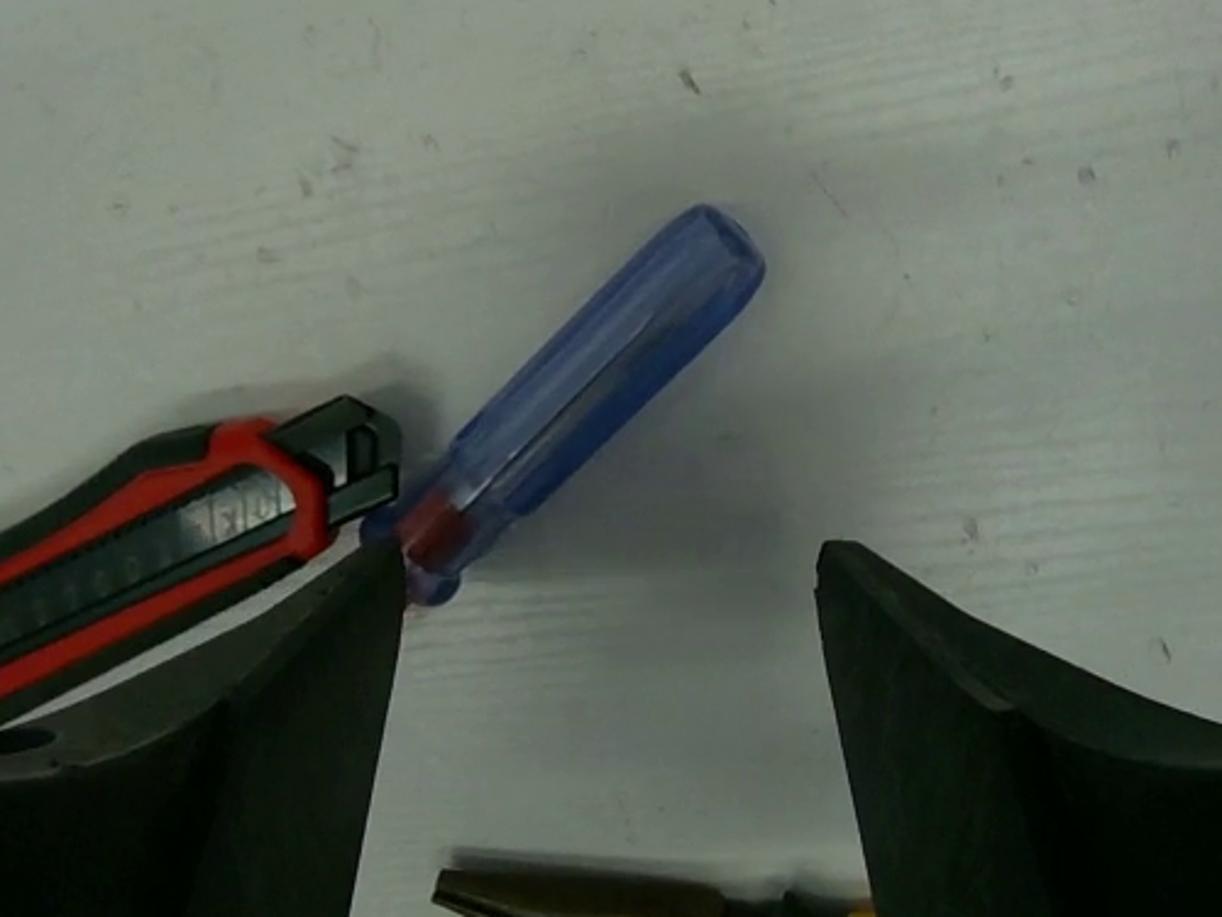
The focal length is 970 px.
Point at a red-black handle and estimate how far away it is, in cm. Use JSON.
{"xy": [72, 575], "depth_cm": 17.1}
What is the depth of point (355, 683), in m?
0.124
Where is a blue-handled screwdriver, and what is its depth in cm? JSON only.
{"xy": [585, 399], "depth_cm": 15.6}
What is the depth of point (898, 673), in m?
0.107
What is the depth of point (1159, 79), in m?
0.151
